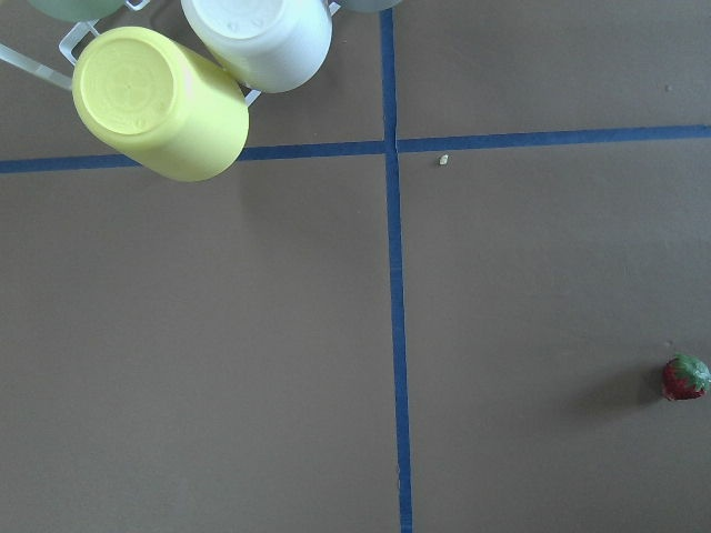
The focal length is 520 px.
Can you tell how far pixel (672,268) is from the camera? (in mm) 389 millimeters.
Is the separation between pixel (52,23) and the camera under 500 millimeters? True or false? True.
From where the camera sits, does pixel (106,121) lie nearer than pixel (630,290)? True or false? True.
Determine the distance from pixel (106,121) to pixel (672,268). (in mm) 391 millimeters.
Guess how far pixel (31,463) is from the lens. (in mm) 418 millimeters.
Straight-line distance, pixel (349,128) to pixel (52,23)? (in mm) 239 millimeters.
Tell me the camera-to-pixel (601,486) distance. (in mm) 404 millimeters.
